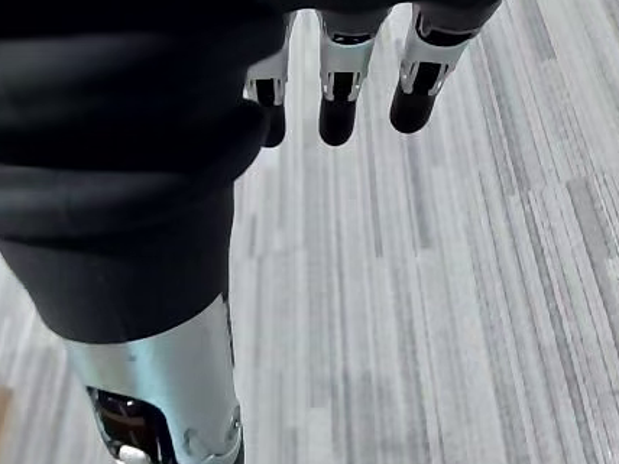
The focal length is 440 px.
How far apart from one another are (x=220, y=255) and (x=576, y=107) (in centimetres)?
72.3

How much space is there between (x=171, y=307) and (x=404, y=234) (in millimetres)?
651

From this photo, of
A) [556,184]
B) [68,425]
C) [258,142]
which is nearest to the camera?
[258,142]

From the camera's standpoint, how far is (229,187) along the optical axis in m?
0.061

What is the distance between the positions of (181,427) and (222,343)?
0.047 ft

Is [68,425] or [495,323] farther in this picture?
[68,425]

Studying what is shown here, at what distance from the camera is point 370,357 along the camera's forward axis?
0.633 meters

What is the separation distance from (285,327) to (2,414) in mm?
815

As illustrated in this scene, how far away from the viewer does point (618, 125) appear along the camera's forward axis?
2.016 ft

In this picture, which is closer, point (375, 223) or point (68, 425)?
point (375, 223)

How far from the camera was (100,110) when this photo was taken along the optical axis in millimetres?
46

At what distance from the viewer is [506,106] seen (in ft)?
2.280

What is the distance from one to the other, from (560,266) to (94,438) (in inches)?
34.60

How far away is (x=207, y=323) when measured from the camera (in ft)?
0.217

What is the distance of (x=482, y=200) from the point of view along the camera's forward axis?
0.654m

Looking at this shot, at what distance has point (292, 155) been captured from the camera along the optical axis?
873 millimetres

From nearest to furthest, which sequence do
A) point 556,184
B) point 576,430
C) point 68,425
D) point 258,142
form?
point 258,142
point 576,430
point 556,184
point 68,425

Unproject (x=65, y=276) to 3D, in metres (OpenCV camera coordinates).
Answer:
(-0.031, 0.006, 0.052)

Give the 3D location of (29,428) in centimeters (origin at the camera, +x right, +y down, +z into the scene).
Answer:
(-65.9, 46.4, 97.1)

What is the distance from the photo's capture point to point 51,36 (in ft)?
0.141

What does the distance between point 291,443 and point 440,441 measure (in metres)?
0.213

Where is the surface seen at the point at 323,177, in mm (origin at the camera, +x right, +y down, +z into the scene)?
(25, -102, 814)
